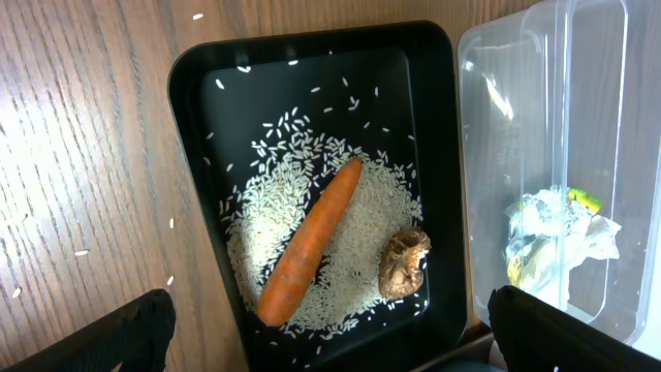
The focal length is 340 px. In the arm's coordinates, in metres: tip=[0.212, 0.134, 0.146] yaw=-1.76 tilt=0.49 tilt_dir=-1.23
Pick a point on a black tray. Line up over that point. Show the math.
Black tray: at (394, 57)
Where the gripper would land: (237, 191)
Offset right in the picture ≈ 0.121 m
Offset up in the picture ≈ 0.096 m
Picture right, in the arm's axes = (cos(yaw), sin(yaw)) = (cos(-1.76), sin(-1.76)) = (-0.188, -0.982)
Picture up, in the arm's axes = (-sin(yaw), cos(yaw)) = (0.982, -0.188)
Move = offset right * picture right + offset up * picture up = 0.121 * (-0.188, -0.982) + 0.096 * (0.982, -0.188) = (0.072, -0.137) m
New position = tip + move = (0.212, 0.134) + (0.072, -0.137) = (0.284, -0.003) m
Distance to move = sqrt(0.072^2 + (-0.137)^2) = 0.155 m
Lined up to begin with (within 0.02 m)? 0.155 >= 0.02, so no
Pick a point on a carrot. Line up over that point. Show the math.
Carrot: at (290, 279)
Where the gripper would land: (237, 191)
Offset right in the picture ≈ 0.030 m
Offset up in the picture ≈ -0.059 m
Picture right, in the arm's axes = (cos(yaw), sin(yaw)) = (cos(-1.76), sin(-1.76)) = (-0.188, -0.982)
Picture up, in the arm's axes = (-sin(yaw), cos(yaw)) = (0.982, -0.188)
Move = offset right * picture right + offset up * picture up = 0.030 * (-0.188, -0.982) + (-0.059) * (0.982, -0.188) = (-0.064, -0.018) m
New position = tip + move = (0.212, 0.134) + (-0.064, -0.018) = (0.148, 0.116) m
Distance to move = sqrt((-0.064)^2 + (-0.018)^2) = 0.066 m
Lined up to begin with (within 0.02 m)? 0.066 >= 0.02, so no
